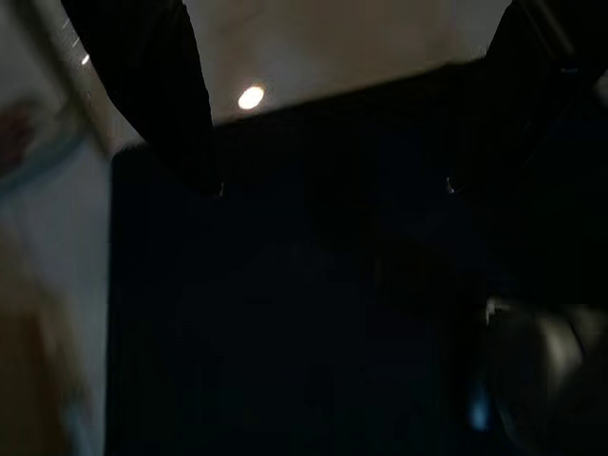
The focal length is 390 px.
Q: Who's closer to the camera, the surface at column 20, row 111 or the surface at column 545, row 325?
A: The surface at column 545, row 325.
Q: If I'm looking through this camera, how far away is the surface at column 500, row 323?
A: 28.3 cm.
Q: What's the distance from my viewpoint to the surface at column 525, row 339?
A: 27.5 cm.
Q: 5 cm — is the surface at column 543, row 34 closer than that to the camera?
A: No.
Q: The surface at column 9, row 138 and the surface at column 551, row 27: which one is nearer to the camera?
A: The surface at column 551, row 27.
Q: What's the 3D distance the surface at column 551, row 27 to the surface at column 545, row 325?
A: 25.8 cm.
